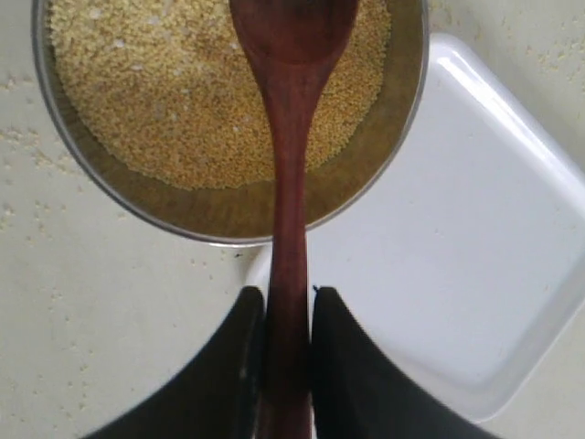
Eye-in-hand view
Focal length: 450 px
How much is the distance from the spot at x=493, y=240 to the wooden spoon located at x=290, y=136?
Options: 0.13 m | 0.07 m | 0.04 m | 0.24 m
0.24 m
Give me the depth of the wooden spoon located at x=290, y=136.
Options: 0.12 m | 0.06 m | 0.01 m | 0.03 m
0.12 m
Depth of the spot at x=507, y=149 from the viewer?
Options: 0.63 m | 0.29 m | 1.35 m | 2.92 m
0.29 m
Report the point-to-point distance between the spot at x=192, y=16 and the spot at x=142, y=187.
Options: 0.11 m | 0.07 m
0.07 m
What distance is the spot at x=142, y=187 from the camera at?
Options: 0.26 m | 0.17 m | 0.11 m | 0.08 m
0.17 m
In this picture, how far from the camera is the spot at x=504, y=173?
Options: 0.30 m | 0.16 m | 0.55 m
0.30 m
